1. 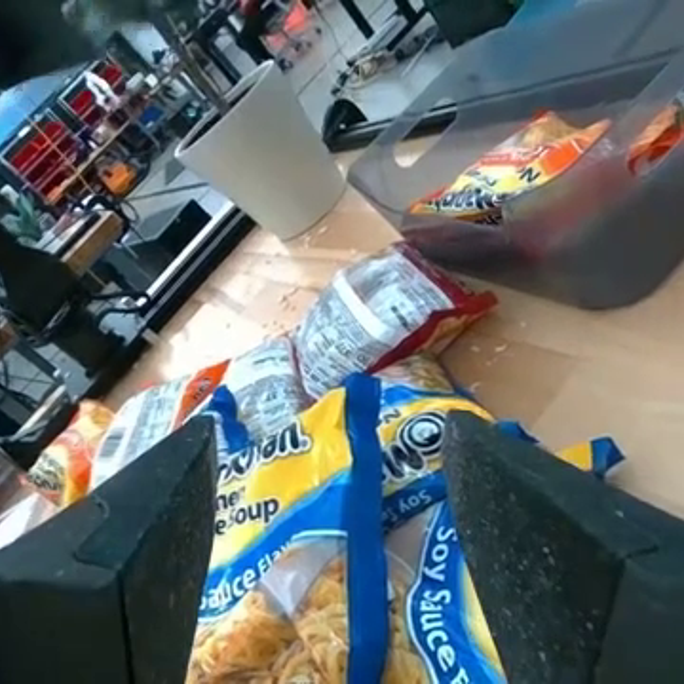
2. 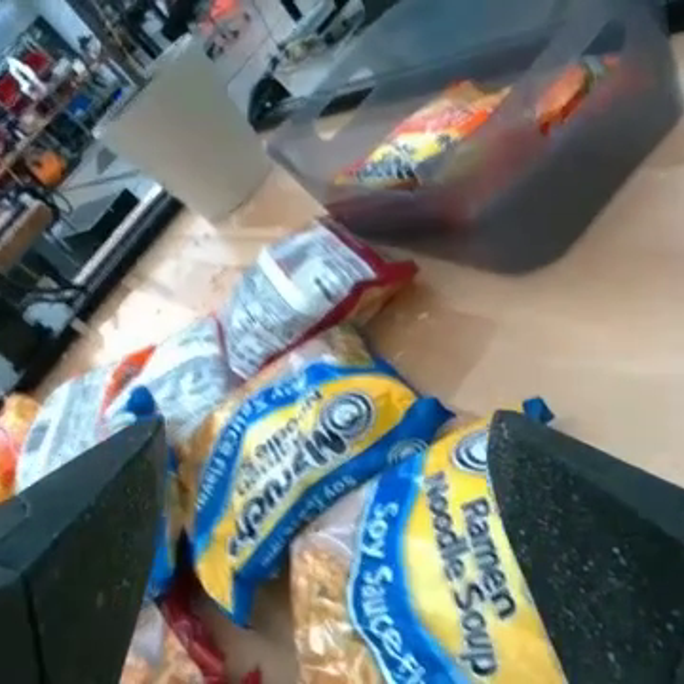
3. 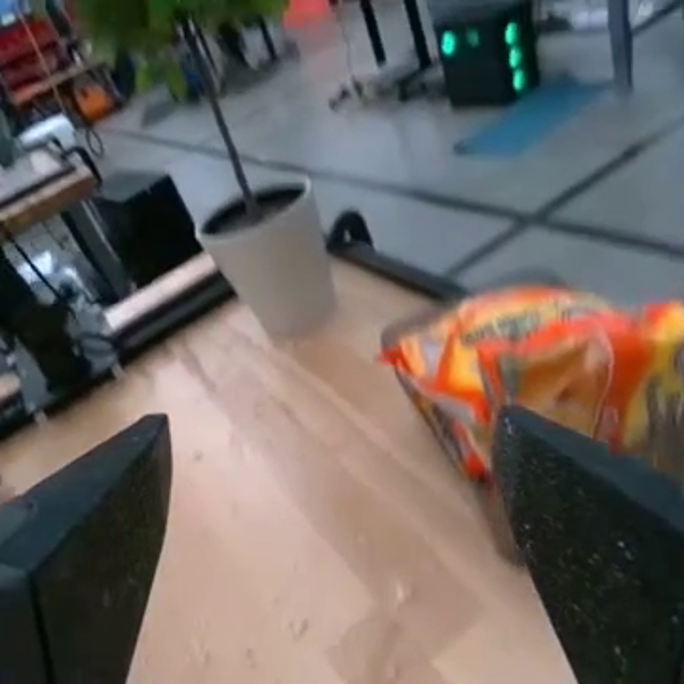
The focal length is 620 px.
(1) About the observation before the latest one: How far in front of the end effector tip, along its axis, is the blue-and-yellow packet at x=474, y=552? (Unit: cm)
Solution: 4.6
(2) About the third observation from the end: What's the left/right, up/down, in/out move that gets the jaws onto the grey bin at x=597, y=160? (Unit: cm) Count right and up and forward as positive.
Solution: [12.3, 3.6, 16.8]
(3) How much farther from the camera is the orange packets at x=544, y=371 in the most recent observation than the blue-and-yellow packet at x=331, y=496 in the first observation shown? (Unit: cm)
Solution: 9.3
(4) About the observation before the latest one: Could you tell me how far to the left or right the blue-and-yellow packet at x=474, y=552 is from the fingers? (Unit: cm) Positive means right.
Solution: 4.6
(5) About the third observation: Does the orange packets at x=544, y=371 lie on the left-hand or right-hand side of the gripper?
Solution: right
